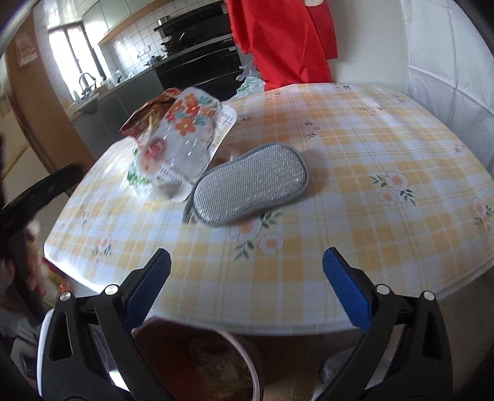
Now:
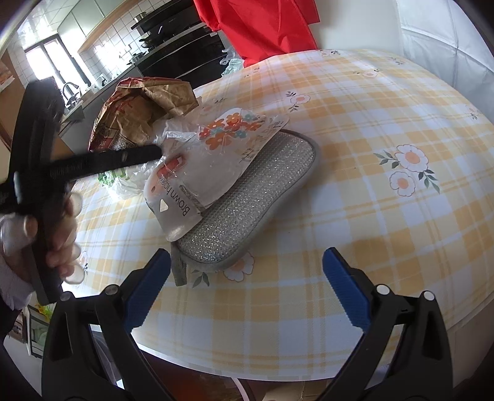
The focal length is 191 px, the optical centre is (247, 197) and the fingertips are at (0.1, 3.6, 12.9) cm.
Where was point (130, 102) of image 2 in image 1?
[167, 107]
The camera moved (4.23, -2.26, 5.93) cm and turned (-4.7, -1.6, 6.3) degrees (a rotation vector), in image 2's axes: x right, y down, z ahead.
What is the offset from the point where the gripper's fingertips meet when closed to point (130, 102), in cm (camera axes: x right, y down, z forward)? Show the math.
In image 1: (167, 107)
Lens distortion: too large to triangulate
Depth ~ 19.9 cm
Right of the camera ~ -15.9 cm
Down from the camera ~ -13.0 cm
From the fingertips = (right, down, depth) - fingertips = (-15.9, -13.0, 19.9) - (0.1, 3.6, 12.9) = (-16.0, -16.6, 7.0) cm
Would closing now pinch that exact spot? no
